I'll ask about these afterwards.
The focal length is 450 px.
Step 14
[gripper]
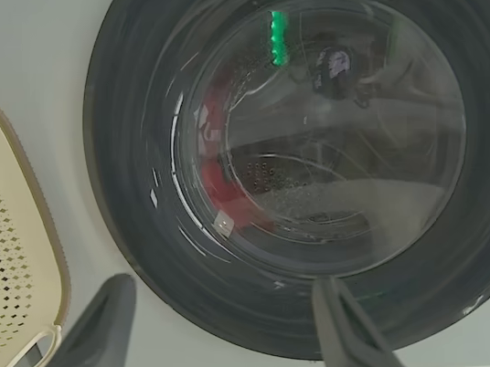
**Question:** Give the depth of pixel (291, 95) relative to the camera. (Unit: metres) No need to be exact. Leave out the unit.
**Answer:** 0.54

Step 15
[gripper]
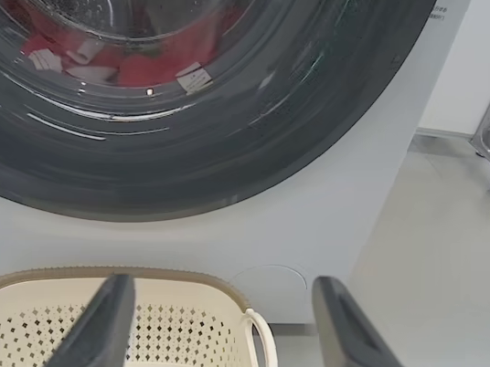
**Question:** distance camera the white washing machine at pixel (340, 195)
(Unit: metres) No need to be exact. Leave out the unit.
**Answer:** 0.48

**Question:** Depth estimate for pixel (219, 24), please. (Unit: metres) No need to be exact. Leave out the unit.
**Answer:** 0.41

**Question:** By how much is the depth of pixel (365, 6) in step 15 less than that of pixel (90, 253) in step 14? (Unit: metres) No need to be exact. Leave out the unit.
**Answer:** 0.19

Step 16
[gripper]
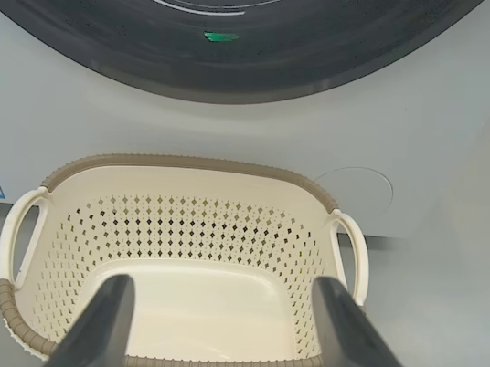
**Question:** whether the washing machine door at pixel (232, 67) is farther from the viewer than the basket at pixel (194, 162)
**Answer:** No

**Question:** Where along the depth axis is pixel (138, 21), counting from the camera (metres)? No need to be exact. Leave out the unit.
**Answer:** 0.36

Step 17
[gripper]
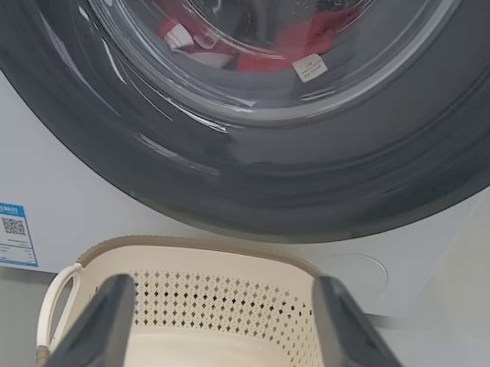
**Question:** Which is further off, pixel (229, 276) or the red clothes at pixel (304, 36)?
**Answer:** pixel (229, 276)

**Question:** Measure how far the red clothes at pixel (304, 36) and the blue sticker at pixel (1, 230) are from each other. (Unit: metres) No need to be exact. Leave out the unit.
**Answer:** 0.42

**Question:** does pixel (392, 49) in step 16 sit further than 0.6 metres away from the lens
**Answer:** No

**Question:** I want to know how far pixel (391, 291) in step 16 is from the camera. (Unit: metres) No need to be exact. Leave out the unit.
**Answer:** 0.55

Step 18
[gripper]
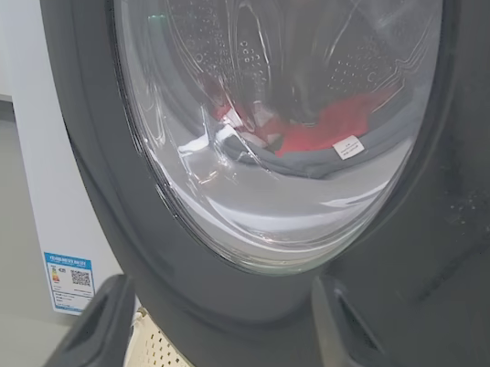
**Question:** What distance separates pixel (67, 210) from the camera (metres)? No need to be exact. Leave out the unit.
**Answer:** 0.54

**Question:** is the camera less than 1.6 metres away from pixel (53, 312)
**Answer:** Yes

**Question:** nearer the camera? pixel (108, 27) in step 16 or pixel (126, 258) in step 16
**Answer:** pixel (108, 27) in step 16

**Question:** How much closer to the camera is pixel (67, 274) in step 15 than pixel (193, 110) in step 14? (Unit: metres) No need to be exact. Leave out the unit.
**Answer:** 0.07

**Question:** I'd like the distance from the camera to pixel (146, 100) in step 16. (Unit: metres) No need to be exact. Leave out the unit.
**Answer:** 0.44

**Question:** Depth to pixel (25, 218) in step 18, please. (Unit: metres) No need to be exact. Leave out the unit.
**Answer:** 0.86

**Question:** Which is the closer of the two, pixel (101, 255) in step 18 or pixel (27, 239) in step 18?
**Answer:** pixel (101, 255) in step 18

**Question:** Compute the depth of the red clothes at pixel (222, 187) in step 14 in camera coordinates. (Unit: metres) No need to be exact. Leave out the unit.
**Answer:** 0.56

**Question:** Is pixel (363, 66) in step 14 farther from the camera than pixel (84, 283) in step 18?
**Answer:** No

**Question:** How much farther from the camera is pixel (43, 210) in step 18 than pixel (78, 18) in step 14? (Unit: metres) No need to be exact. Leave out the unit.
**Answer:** 0.08

